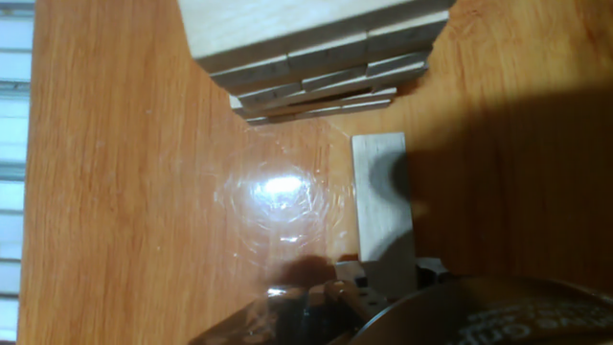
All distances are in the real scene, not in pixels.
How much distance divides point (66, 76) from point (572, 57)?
0.272 m

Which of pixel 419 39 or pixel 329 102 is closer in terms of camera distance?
pixel 419 39

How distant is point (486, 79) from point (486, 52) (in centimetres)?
1.4

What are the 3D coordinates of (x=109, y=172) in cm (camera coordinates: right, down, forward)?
(-11.0, -0.2, 23.5)

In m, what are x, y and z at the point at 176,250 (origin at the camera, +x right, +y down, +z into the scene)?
(-0.073, 0.040, 0.232)

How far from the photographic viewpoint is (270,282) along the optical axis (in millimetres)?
230

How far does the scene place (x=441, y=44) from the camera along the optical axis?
0.233 metres

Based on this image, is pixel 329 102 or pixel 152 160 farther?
pixel 152 160

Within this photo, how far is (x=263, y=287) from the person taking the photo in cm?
23.0

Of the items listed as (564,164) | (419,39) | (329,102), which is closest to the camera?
(419,39)

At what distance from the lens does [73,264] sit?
9.21 inches

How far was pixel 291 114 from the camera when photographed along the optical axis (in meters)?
0.219

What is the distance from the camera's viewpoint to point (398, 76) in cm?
18.1

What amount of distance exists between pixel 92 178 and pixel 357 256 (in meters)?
0.149

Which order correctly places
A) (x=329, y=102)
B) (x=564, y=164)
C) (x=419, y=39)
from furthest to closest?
(x=564, y=164), (x=329, y=102), (x=419, y=39)

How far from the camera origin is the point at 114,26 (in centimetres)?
23.9

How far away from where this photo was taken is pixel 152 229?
0.233 m

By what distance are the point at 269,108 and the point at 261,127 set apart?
37 millimetres

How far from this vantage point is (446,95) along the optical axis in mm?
231

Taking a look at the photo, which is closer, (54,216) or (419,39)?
(419,39)

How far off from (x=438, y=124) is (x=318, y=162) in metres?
0.067

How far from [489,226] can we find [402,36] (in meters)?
0.131

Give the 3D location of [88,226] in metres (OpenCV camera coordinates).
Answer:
(-0.121, 0.027, 0.234)
